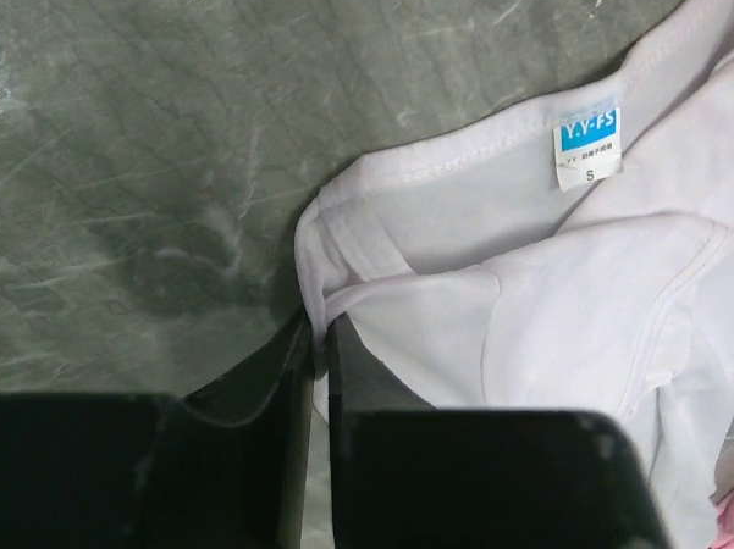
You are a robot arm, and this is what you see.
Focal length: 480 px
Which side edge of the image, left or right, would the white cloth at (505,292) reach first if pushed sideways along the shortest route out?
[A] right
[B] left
A
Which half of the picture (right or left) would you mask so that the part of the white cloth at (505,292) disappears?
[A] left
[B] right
B
